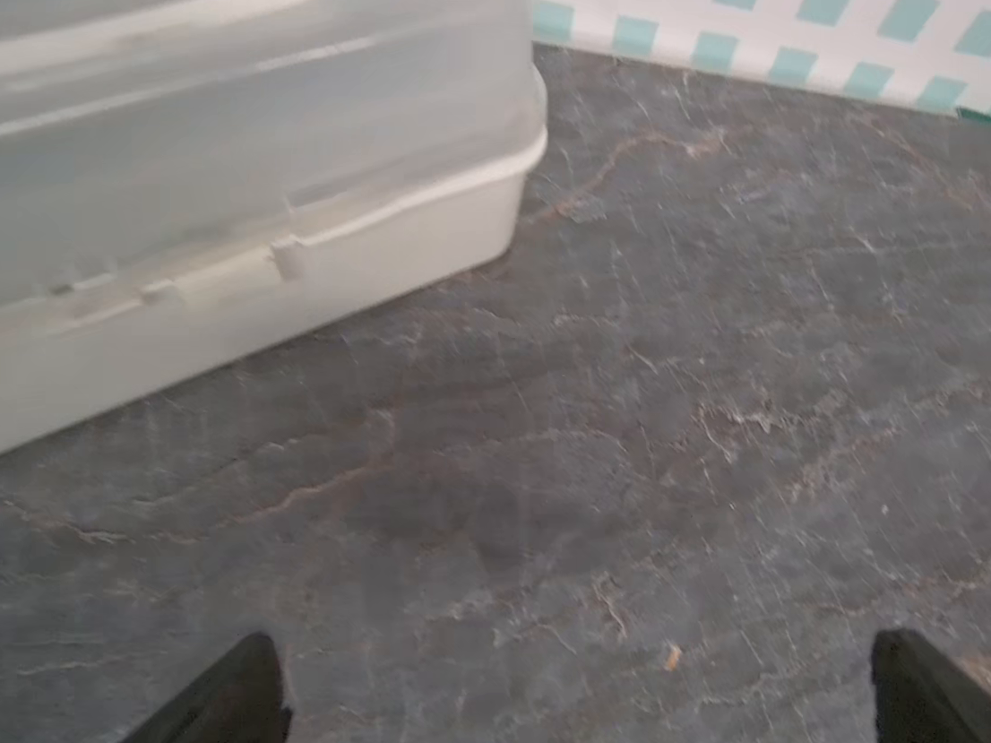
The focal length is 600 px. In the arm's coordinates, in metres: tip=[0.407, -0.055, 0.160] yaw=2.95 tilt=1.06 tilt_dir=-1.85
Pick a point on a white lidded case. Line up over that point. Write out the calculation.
White lidded case: at (73, 137)
Going straight down, the gripper lands at: (509, 719)
Gap right in the image ≈ -0.127 m
Gap up in the image ≈ 0.115 m
Image right, in the arm's axes = (cos(yaw), sin(yaw)) = (cos(2.95), sin(2.95)) = (-0.982, 0.190)
Image up, in the arm's axes = (-sin(yaw), cos(yaw)) = (-0.190, -0.982)
Move = gap right × image right + gap up × image up = -0.127 × (-0.982, 0.190) + 0.115 × (-0.190, -0.982) = (0.103, -0.137) m
New position = tip + move = (0.407, -0.055) + (0.103, -0.137) = (0.510, -0.192) m
Length of the move = √(0.103² + (-0.137)²) = 0.171 m
Lined up to begin with (within 0.02 m)? 0.171 ≥ 0.02, so no
